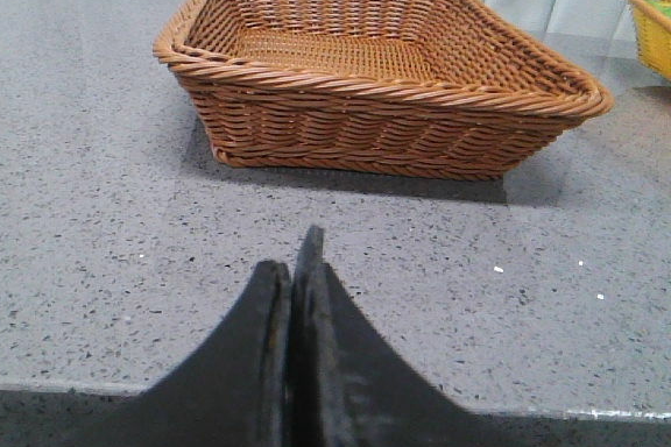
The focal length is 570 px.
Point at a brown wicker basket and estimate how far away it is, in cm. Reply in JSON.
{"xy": [368, 123], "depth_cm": 29.3}
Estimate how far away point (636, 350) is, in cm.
22.4
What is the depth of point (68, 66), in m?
0.444
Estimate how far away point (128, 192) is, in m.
0.288
